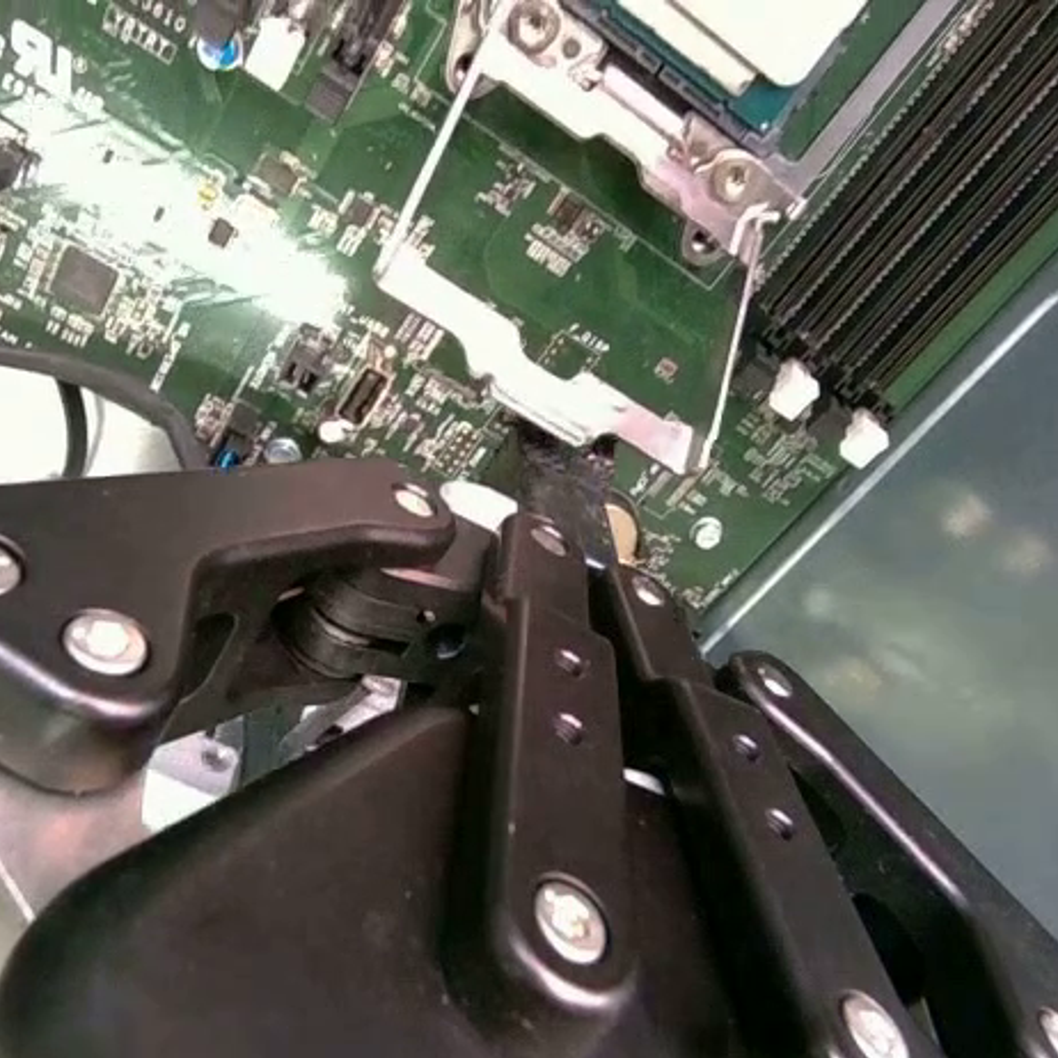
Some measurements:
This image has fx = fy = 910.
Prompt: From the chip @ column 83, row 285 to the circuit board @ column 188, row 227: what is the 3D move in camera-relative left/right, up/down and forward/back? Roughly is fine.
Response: Right 23 millimetres / up 10 millimetres / back 5 millimetres.

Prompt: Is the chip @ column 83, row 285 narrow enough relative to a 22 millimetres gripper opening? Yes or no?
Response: Yes.

